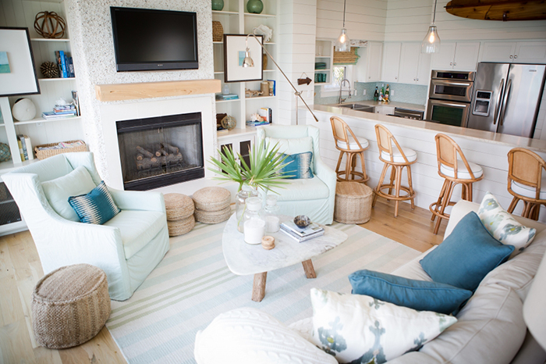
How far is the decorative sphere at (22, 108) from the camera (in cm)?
356.1
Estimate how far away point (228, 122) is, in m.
5.12
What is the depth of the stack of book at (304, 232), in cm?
262.1
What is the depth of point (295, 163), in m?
3.71
